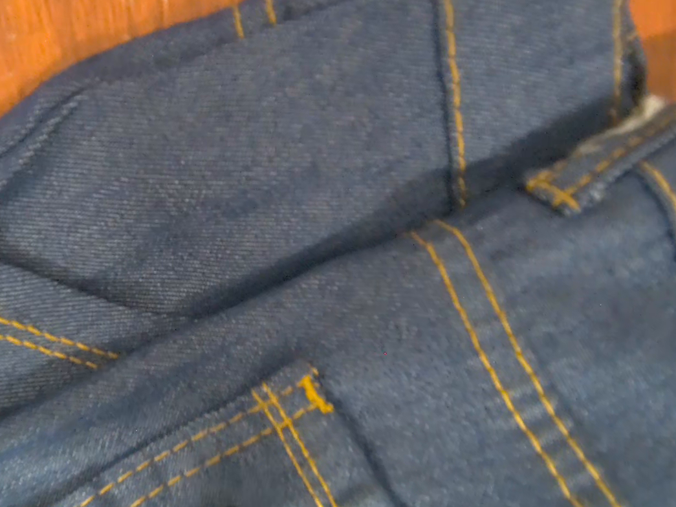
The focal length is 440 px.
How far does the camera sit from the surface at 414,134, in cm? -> 10.7 centimetres
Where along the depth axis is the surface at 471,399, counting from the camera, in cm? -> 9.4 centimetres
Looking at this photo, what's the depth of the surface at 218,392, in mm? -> 83 millimetres
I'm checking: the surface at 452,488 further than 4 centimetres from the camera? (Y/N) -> Y
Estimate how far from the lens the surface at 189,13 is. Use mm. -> 94 millimetres
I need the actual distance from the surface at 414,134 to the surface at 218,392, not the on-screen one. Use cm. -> 6.9 centimetres
